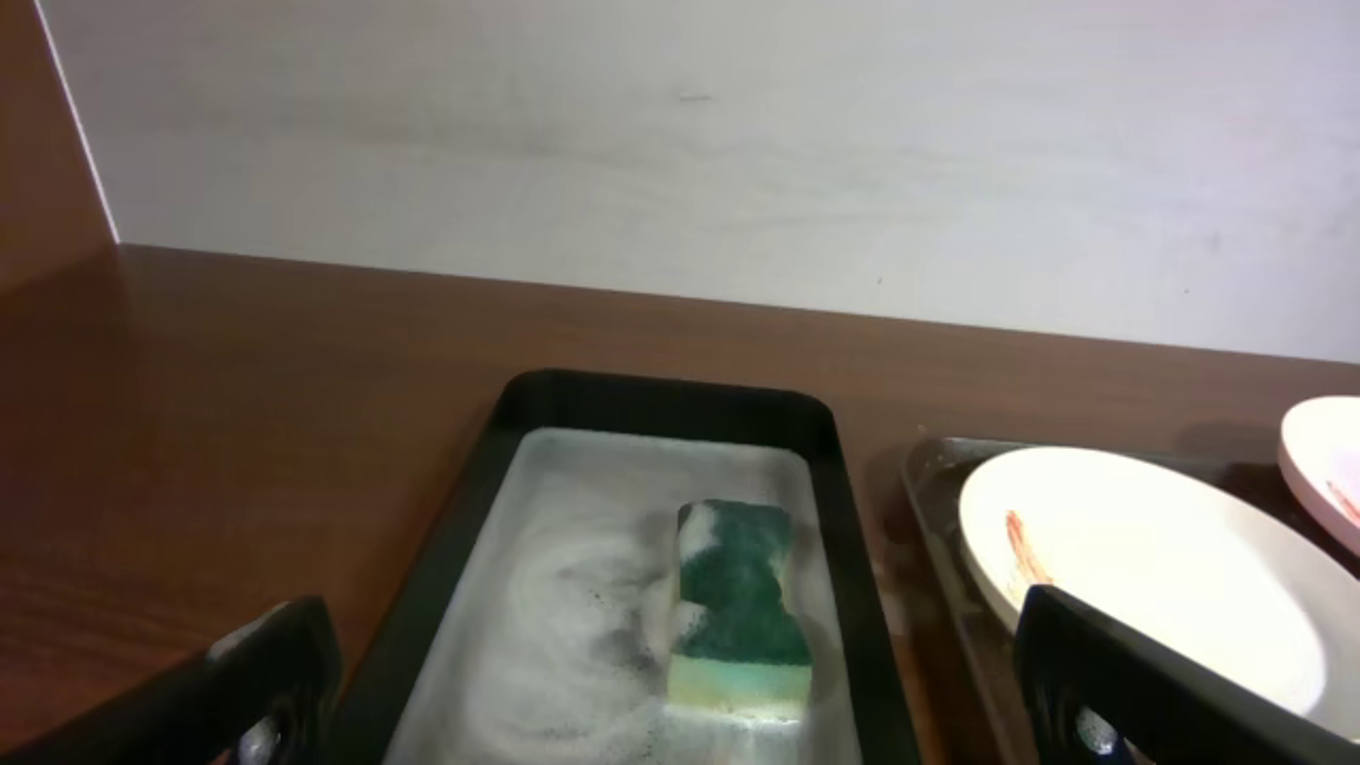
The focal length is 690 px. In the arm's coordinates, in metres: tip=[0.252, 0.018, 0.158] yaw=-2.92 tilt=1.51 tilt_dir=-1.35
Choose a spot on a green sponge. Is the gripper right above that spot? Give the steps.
Green sponge: pixel (738, 672)
Spot straight below the gripper: below the image
Offset right in the image ≈ 0.033 m
Offset up in the image ≈ 0.102 m
Image right, in the arm's axes = (cos(yaw), sin(yaw)) = (cos(-2.92), sin(-2.92)) = (-0.976, -0.220)
Image up, in the arm's axes = (-sin(yaw), cos(yaw)) = (0.220, -0.976)
Move = offset right * image right + offset up * image up = 0.033 * (-0.976, -0.220) + 0.102 * (0.220, -0.976) = (-0.010, -0.107) m
Target = tip + move = (0.252, 0.018) + (-0.010, -0.107) = (0.242, -0.089) m
Distance to move = sqrt((-0.010)^2 + (-0.107)^2) = 0.107 m
Lined up (within 0.02 m)? 0.107 >= 0.02, so no
